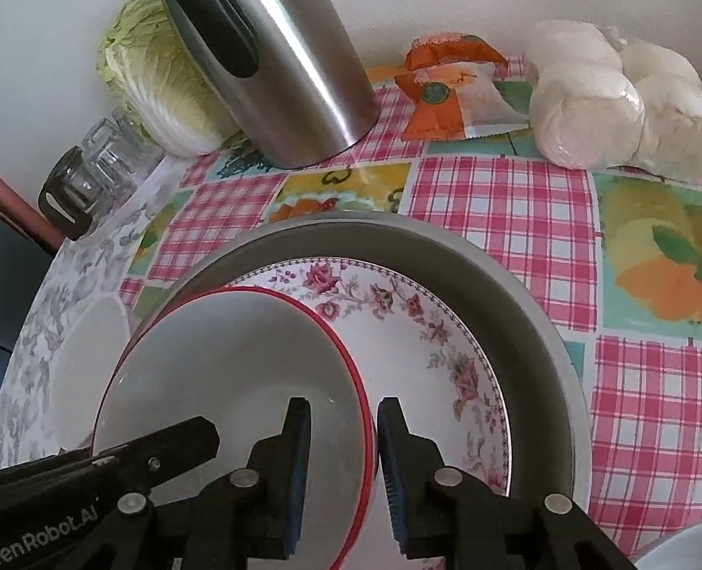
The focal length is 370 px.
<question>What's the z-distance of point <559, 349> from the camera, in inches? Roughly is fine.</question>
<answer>4</answer>
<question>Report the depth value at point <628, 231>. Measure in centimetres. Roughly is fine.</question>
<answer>17</answer>
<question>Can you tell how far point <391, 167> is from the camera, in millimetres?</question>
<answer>270</answer>
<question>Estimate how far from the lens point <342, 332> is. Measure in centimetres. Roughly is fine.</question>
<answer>17</answer>
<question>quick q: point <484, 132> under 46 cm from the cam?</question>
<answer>Yes.</answer>
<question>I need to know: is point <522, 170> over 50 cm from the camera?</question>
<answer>No.</answer>
